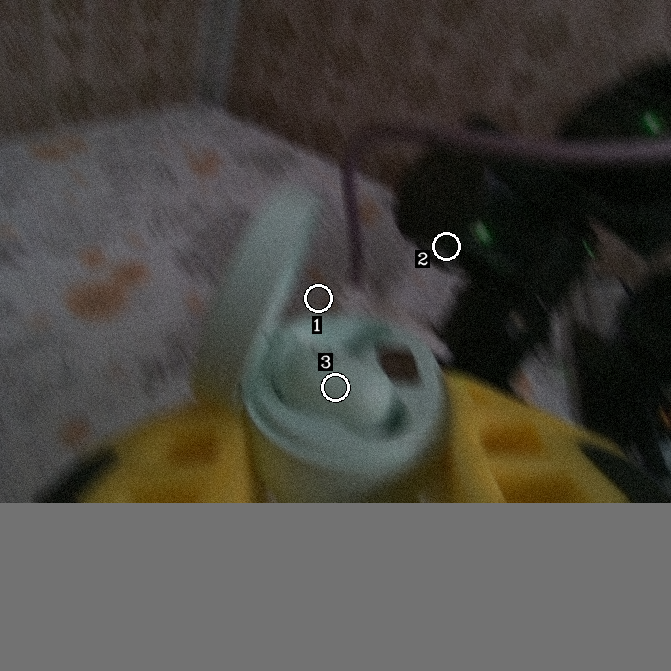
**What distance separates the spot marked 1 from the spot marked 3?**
36.3 cm

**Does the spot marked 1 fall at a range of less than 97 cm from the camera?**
yes

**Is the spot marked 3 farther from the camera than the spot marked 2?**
no

